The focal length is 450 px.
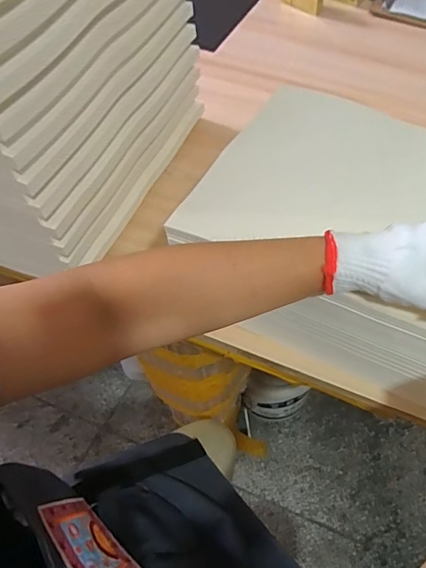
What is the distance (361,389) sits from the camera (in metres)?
0.464

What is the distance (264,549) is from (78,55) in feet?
2.186

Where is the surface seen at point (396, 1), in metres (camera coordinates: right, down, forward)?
(0.372, -0.535, 0.964)

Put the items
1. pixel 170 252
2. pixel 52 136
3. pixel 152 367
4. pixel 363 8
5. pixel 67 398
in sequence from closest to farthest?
pixel 170 252 → pixel 52 136 → pixel 152 367 → pixel 363 8 → pixel 67 398

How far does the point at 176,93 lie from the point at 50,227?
289 mm

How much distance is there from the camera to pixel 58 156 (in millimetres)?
499

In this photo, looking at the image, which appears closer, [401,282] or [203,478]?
[401,282]

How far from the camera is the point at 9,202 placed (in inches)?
19.45

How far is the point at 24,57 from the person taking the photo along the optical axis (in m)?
0.437

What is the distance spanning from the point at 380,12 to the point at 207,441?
88.4 centimetres

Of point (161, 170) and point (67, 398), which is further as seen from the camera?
point (67, 398)

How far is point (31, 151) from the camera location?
1.529 ft

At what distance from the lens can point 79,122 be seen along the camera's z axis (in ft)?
1.705

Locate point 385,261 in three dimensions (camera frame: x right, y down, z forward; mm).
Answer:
(134, -13, 338)

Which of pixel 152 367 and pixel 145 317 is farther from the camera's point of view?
pixel 152 367

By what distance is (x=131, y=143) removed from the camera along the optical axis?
23.98 inches

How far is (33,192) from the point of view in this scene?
479 mm

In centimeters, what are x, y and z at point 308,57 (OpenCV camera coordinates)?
(18.6, -39.3, 89.6)

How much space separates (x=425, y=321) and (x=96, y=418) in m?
1.167

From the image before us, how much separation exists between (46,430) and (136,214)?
925 mm

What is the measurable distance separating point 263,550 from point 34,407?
0.949 metres

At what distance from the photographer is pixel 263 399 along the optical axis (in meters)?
1.139

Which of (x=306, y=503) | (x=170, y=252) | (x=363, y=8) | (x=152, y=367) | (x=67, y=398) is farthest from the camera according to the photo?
(x=67, y=398)
